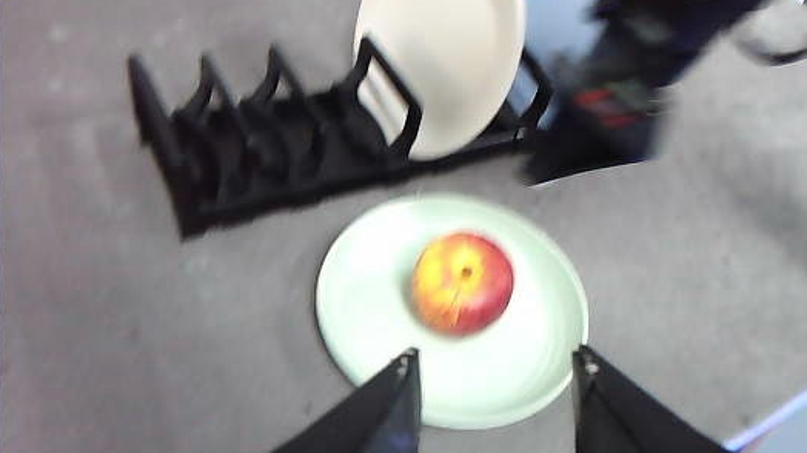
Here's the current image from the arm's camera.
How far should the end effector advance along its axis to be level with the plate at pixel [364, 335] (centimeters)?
32.5 cm
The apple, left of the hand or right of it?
left
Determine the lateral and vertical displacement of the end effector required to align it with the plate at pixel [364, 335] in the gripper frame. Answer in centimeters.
left: 9.5 cm, down: 17.4 cm
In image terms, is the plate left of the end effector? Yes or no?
yes
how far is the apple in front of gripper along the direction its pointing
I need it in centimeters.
31.6 cm
